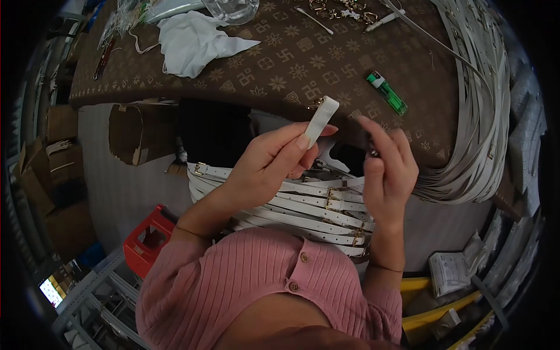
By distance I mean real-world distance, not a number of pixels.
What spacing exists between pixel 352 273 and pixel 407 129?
23.3cm

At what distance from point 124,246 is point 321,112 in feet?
4.023

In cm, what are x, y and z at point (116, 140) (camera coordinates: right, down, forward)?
(-85.7, -18.7, 63.3)

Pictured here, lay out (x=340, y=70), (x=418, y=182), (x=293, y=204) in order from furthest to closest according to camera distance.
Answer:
(x=418, y=182) > (x=293, y=204) > (x=340, y=70)

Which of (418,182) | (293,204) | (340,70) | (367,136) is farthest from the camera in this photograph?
(418,182)

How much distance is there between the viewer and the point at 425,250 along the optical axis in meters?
1.146

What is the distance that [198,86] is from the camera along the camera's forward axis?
0.230 meters

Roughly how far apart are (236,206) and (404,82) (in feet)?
1.001

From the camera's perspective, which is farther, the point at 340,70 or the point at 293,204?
the point at 293,204

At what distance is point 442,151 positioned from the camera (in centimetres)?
21.6

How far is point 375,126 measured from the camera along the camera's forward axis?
0.472ft

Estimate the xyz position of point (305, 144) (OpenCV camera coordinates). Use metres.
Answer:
(0.024, -0.029, 0.168)

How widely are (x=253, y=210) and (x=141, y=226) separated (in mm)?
1026

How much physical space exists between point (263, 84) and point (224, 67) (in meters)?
0.068

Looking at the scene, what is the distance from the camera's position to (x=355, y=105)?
0.223 m

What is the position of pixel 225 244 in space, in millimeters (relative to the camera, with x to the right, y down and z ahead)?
(-73, 92, 221)

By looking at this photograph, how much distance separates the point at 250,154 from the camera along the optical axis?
16.6 cm

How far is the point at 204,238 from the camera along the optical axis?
0.924 ft

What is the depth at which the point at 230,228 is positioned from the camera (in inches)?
12.74

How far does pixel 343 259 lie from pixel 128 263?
1.233 m

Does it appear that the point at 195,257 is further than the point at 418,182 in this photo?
No

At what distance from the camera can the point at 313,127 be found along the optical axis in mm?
162
